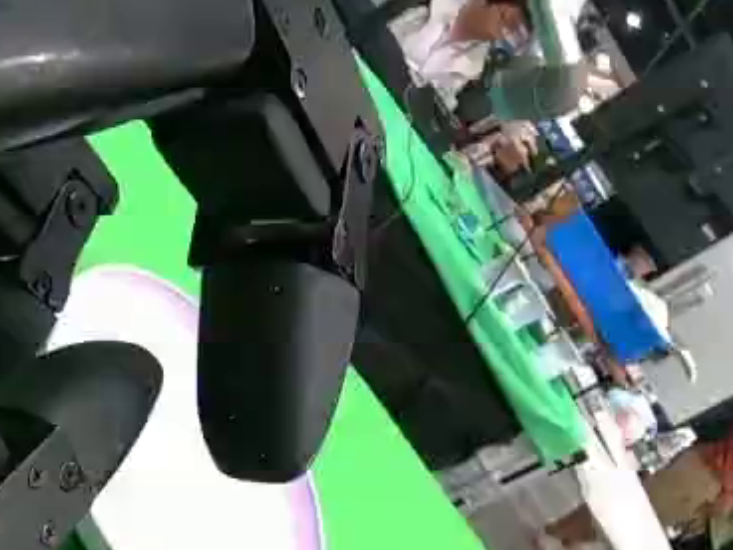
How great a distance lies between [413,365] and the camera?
3.942 ft

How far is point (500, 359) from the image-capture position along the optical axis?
3.886ft

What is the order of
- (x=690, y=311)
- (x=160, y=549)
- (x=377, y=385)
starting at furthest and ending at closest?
1. (x=690, y=311)
2. (x=377, y=385)
3. (x=160, y=549)

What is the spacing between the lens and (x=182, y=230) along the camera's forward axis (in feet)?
1.801

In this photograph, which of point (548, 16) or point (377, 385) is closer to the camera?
point (377, 385)

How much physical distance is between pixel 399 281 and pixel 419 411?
0.723 feet

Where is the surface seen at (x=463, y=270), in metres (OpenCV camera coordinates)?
(0.135, -0.007, 1.149)

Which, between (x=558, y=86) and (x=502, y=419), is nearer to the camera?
(x=502, y=419)

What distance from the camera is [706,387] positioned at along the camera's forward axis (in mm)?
1549

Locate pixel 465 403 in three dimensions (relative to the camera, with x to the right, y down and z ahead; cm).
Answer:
(14.7, 19.7, 122.7)

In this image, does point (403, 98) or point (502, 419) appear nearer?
point (502, 419)

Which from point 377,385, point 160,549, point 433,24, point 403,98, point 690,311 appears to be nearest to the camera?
point 160,549

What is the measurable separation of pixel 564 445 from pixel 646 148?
180.4 centimetres

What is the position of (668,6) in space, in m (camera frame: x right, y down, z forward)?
(1.837, -1.654, 5.067)

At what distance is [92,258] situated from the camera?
1.367 ft

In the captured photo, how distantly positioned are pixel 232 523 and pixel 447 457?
910mm

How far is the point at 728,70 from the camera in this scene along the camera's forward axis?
2661 mm

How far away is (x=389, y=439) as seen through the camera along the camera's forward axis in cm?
72.2

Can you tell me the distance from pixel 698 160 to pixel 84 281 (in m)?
2.623

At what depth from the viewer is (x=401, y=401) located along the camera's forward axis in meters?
1.225

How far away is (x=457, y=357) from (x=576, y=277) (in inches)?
9.53

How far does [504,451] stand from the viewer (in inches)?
48.49

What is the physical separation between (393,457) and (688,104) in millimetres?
2343
